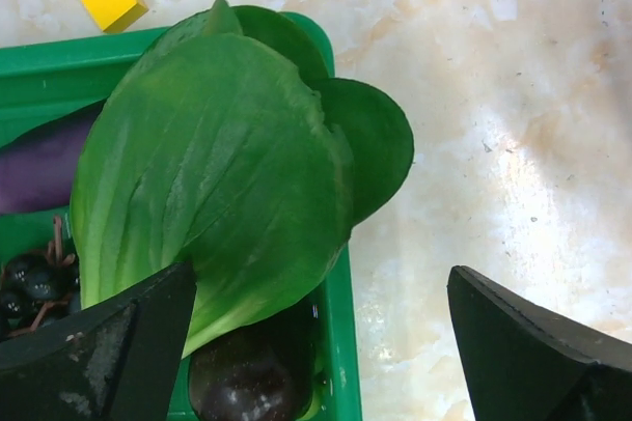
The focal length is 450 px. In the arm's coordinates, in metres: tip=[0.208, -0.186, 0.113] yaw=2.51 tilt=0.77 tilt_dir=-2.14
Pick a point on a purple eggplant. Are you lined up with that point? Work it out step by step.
Purple eggplant: at (15, 180)
Spot straight below the gripper: (317, 278)
Error right in the image ≈ -0.154 m
Error up in the image ≈ 0.031 m
Image right, in the arm's axes = (cos(yaw), sin(yaw)) = (cos(2.51), sin(2.51)) = (-0.807, 0.590)
Image up, in the arm's axes = (-sin(yaw), cos(yaw)) = (-0.590, -0.807)
Move = error right * image right + error up * image up = -0.154 * (-0.807, 0.590) + 0.031 * (-0.590, -0.807) = (0.106, -0.116) m
New position = tip + move = (0.208, -0.186) + (0.106, -0.116) = (0.314, -0.302) m
Distance to move = sqrt(0.106^2 + (-0.116)^2) = 0.157 m
Lined up (within 0.02 m)? 0.157 >= 0.02, so no
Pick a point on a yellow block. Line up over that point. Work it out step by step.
Yellow block: at (116, 7)
Spot straight below the gripper: (317, 278)
Error right in the image ≈ -0.108 m
Error up in the image ≈ 0.119 m
Image right, in the arm's axes = (cos(yaw), sin(yaw)) = (cos(2.51), sin(2.51)) = (-0.807, 0.590)
Image up, in the arm's axes = (-sin(yaw), cos(yaw)) = (-0.590, -0.807)
Move = error right * image right + error up * image up = -0.108 * (-0.807, 0.590) + 0.119 * (-0.590, -0.807) = (0.017, -0.160) m
New position = tip + move = (0.208, -0.186) + (0.017, -0.160) = (0.225, -0.346) m
Distance to move = sqrt(0.017^2 + (-0.160)^2) = 0.161 m
Lined up to begin with (within 0.02 m)? 0.161 >= 0.02, so no
